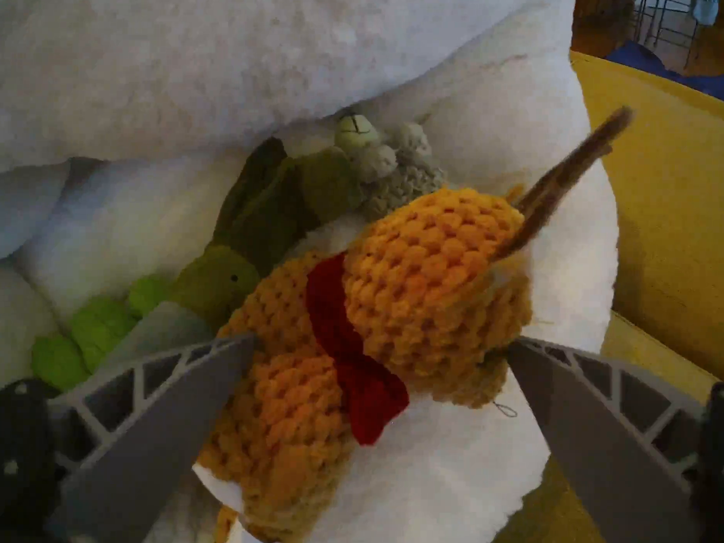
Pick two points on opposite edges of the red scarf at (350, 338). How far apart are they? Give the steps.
True size ≈ 5.4 cm
Edges: (321, 263), (385, 425)
Size in pixels = √((385 - 321)² + (425 - 263)²) = 174 px
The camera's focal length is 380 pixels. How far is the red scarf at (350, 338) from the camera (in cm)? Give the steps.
Depth = focal length · true size / size in pixels = 380 · 5.4 / 174 = 11.8 cm
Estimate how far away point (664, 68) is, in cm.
233.9
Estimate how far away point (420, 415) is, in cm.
15.3
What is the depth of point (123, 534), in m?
0.056
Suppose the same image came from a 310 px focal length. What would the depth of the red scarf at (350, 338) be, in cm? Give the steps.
Depth = focal length · true size / size in pixels = 310 · 5.4 / 174 = 9.6 cm
